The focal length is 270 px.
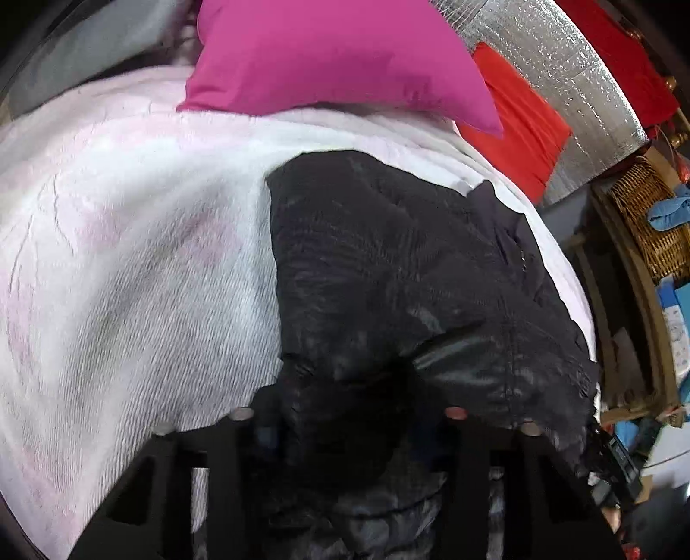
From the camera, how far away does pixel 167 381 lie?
0.09 m

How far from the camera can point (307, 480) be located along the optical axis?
9.2 centimetres

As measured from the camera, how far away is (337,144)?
8.25 inches

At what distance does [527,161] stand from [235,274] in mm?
665

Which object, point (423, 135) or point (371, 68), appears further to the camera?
point (423, 135)

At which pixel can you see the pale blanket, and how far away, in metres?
[129, 258], 0.102 metres

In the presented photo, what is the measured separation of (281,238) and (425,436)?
117 millimetres

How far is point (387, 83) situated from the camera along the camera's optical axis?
164 millimetres

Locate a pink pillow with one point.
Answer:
(327,60)

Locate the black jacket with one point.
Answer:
(388, 267)

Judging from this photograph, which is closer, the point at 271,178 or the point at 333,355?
the point at 333,355

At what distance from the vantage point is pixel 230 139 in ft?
0.51

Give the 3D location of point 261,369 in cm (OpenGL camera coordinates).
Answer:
(-4.0, -3.5, -11.8)

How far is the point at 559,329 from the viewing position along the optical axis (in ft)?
0.56

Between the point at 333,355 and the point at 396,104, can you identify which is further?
the point at 396,104

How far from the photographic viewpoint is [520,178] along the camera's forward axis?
1.549 ft

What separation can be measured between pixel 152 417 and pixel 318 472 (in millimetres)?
77

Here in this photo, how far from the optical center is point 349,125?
23.6cm

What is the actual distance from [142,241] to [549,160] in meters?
0.80

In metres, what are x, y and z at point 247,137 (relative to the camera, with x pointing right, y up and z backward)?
(-0.074, 0.119, -0.164)
